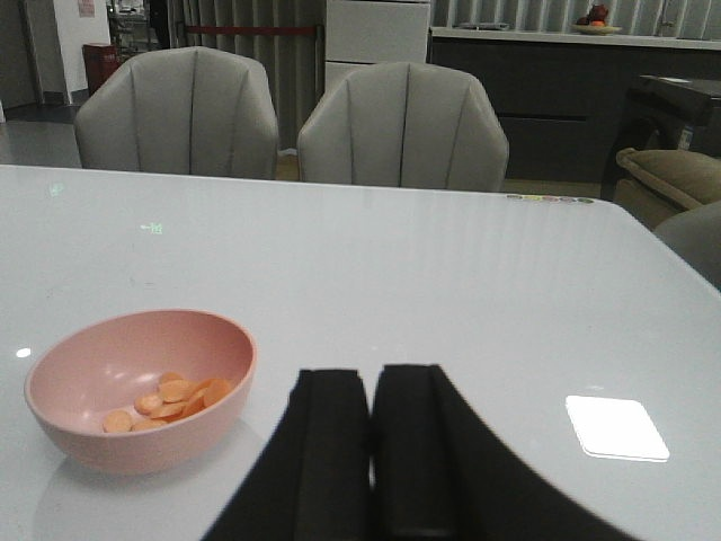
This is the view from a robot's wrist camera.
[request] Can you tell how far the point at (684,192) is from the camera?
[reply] Roughly 1328 mm from the viewpoint.
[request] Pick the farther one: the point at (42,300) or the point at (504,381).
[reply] The point at (42,300), I'd say.
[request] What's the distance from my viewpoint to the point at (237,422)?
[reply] Around 385 mm.
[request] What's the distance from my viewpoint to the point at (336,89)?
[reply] It's 1280 mm away.
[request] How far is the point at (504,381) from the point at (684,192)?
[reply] ~1133 mm
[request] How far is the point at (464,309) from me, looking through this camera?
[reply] Close to 548 mm.
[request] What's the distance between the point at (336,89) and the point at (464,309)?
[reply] It comes to 867 mm.
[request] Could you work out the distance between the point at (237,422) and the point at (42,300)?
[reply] Around 270 mm.
